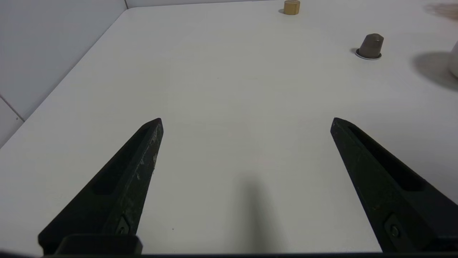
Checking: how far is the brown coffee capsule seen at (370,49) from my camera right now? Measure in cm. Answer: Around 33 centimetres
